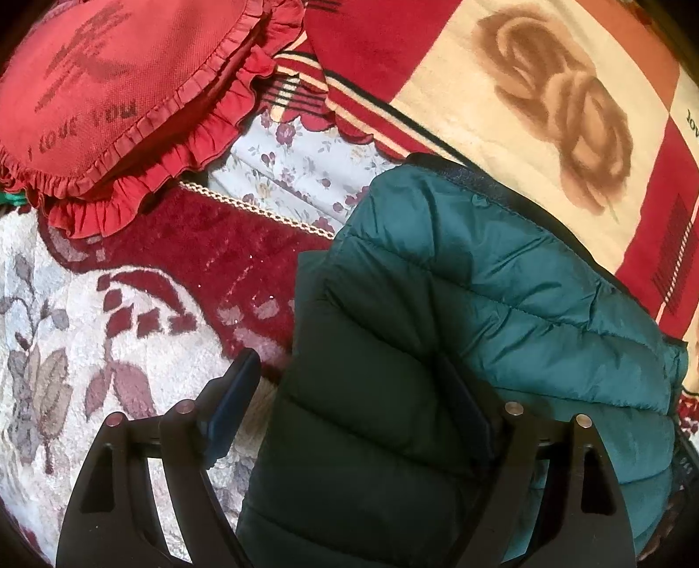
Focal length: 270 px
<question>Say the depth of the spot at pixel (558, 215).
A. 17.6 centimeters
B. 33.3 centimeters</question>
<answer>A</answer>
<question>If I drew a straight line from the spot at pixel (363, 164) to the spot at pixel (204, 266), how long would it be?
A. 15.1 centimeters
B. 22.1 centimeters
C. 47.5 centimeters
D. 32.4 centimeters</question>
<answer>A</answer>
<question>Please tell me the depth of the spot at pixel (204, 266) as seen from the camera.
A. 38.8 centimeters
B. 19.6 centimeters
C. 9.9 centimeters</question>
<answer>B</answer>
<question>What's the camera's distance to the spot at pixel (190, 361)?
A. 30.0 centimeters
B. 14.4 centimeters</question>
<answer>B</answer>
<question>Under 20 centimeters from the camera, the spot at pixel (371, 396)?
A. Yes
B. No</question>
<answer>A</answer>
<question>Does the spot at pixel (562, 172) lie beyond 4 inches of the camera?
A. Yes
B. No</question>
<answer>A</answer>
